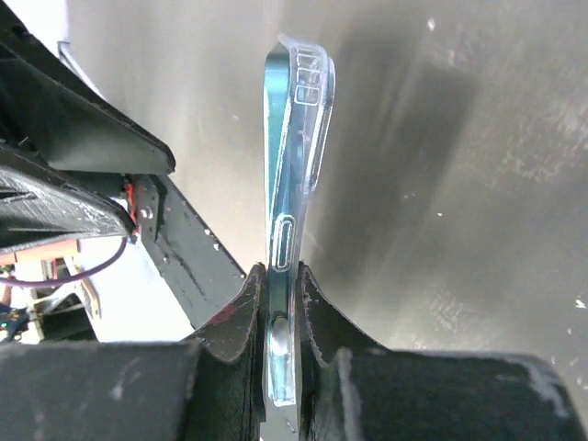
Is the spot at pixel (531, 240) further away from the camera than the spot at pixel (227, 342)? yep
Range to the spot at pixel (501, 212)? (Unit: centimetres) 12.9 cm
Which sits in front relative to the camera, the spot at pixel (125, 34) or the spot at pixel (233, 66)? the spot at pixel (233, 66)
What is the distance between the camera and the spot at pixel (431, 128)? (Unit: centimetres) 14.3 cm
